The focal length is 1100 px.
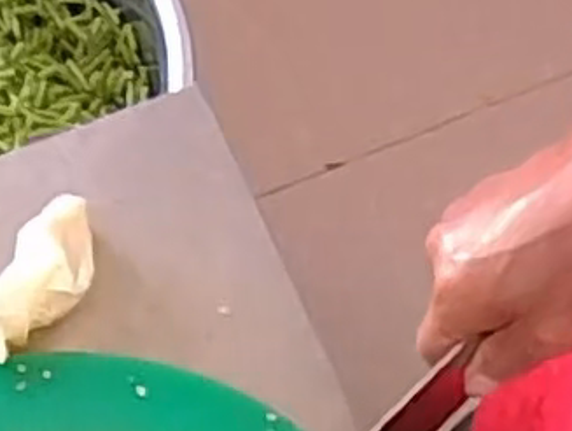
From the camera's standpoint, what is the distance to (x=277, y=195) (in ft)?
5.15

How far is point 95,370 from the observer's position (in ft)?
1.98

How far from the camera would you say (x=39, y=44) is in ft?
3.77

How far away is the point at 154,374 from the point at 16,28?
65.6 cm

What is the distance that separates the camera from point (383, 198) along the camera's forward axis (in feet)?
5.24

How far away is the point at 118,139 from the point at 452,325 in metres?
0.30

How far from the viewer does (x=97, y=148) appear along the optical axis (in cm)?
68.7

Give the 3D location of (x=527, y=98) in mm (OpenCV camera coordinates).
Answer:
(363, -176, 1669)

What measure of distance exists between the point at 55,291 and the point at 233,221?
0.12m

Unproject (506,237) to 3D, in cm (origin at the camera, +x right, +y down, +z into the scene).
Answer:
(8.7, 0.8, 44.0)

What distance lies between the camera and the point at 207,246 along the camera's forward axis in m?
0.66

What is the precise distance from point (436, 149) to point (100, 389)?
110.9 centimetres

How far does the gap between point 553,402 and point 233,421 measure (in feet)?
0.54

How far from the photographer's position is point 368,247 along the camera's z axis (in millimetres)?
1532

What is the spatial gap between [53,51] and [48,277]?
0.59m

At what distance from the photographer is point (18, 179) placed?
0.68 metres

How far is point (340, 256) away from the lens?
152.1cm

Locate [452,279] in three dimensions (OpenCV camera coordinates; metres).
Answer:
(0.066, 0.025, 0.447)
